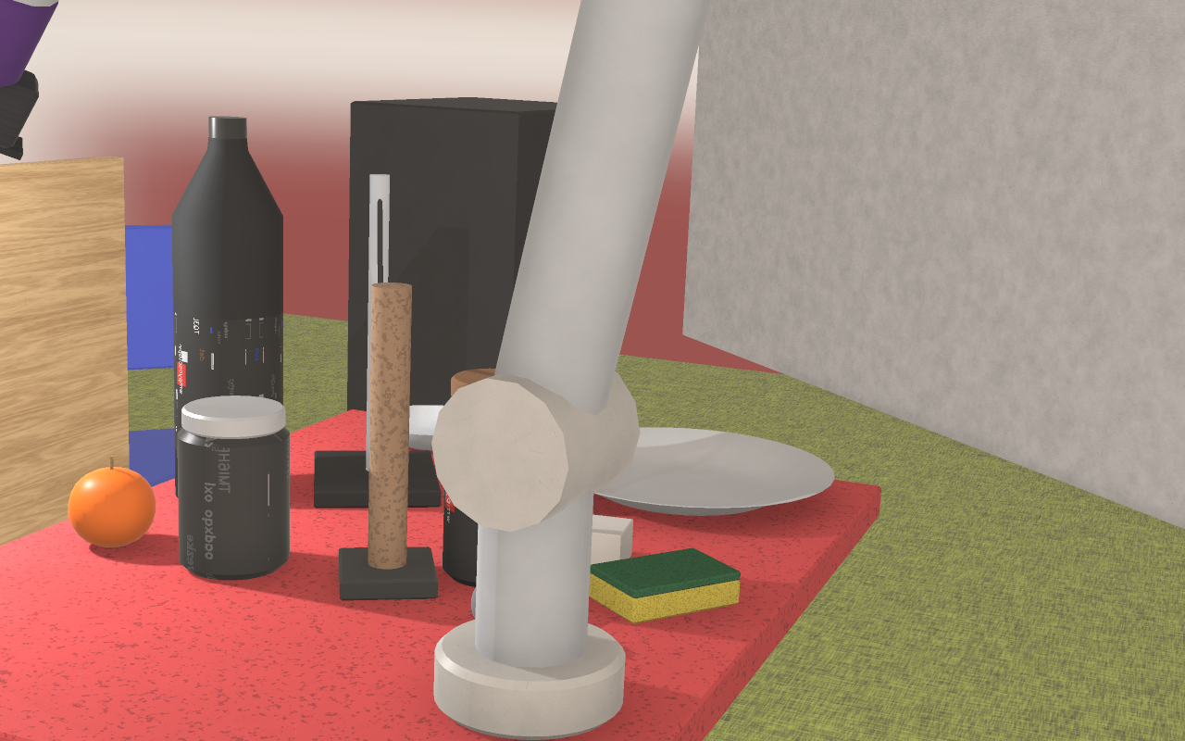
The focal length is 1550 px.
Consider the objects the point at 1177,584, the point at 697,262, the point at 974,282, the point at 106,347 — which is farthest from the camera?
the point at 697,262

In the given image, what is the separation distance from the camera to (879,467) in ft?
15.336

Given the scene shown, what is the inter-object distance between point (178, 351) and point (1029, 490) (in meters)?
3.640

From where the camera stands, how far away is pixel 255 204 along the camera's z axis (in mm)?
1224

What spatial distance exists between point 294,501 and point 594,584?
12.69 inches

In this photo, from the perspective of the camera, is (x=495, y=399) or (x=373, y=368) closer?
(x=495, y=399)

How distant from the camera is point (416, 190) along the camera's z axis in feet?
8.994

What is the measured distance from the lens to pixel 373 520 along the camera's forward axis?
108.2 cm

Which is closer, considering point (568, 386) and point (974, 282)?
point (568, 386)

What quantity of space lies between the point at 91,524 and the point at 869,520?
0.659 metres

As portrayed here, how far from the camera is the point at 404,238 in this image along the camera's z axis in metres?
2.768

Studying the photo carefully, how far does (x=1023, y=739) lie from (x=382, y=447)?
2.102 meters

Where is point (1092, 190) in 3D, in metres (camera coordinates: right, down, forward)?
(1.433, -0.516, 4.432)

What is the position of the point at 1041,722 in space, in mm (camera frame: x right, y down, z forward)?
(847, 663, 2923)

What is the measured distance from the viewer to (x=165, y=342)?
9.532ft

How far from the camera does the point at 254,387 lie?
4.090 ft

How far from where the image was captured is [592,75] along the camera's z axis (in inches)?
31.32
